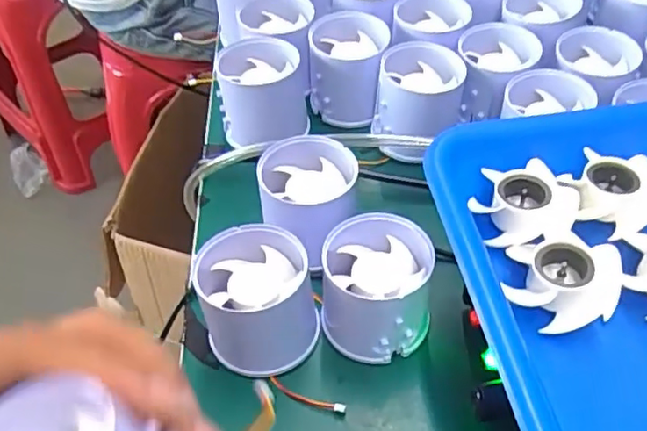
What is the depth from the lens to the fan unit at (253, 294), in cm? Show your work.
Edges: (254, 223), (254, 378)
Physical size parallel to the image plane ≈ 7.5 cm
Size in the image = 378 - 223 = 155 px
Focal length ≈ 610 px
Distance from the camera = focal length · physical size / size in the image = 610 · 7.5 / 155 = 29.5 cm
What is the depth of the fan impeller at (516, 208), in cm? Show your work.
Edges: (467, 202), (579, 202)
Physical size parallel to the image plane ≈ 4.9 cm
Size in the image = 579 - 467 = 112 px
Distance from the camera = focal length · physical size / size in the image = 610 · 4.9 / 112 = 26.7 cm
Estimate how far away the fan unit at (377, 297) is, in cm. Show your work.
Edges: (377, 212), (377, 364)
Physical size parallel to the image plane ≈ 7.5 cm
Size in the image = 364 - 212 = 152 px
Distance from the camera = focal length · physical size / size in the image = 610 · 7.5 / 152 = 30.1 cm
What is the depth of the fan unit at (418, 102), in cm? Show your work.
Edges: (418, 41), (418, 162)
Physical size parallel to the image plane ≈ 7.7 cm
Size in the image = 162 - 41 = 121 px
Distance from the camera = focal length · physical size / size in the image = 610 · 7.7 / 121 = 38.8 cm
